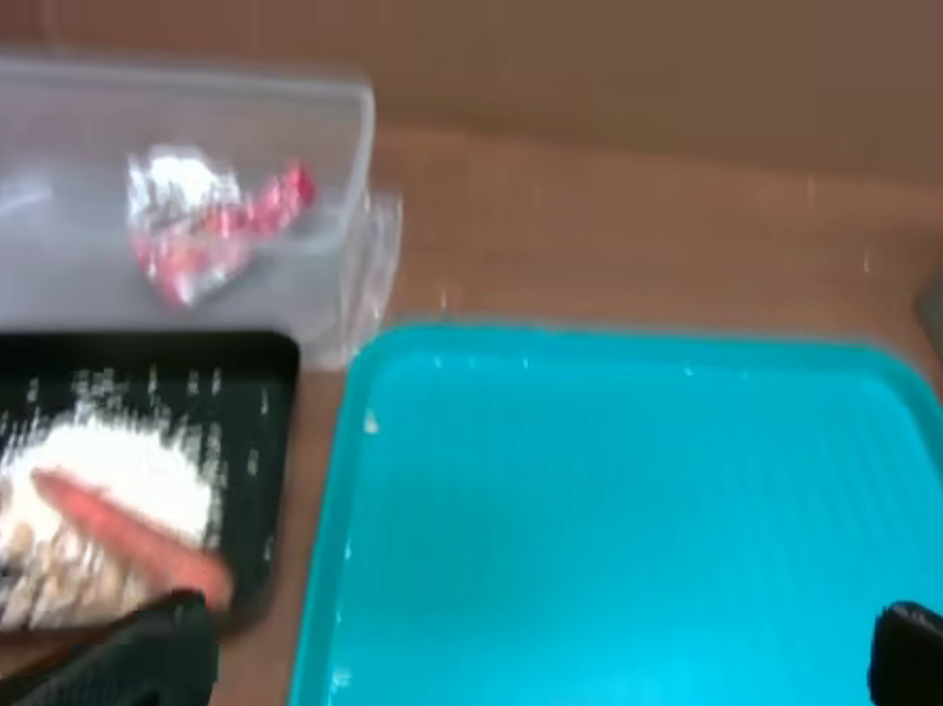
Q1. How far to the left or right of where the gripper is pointing is the carrot located at 179,565?
A1. 182 mm to the left

Q2. What left-right shift would put the TCP in line with the teal tray located at 641,512?
A2. 57 mm to the right

Q3. Project the fingertip-to-carrot located at 179,565 vector onto the approach axis: how long is it?
A3. 193 mm

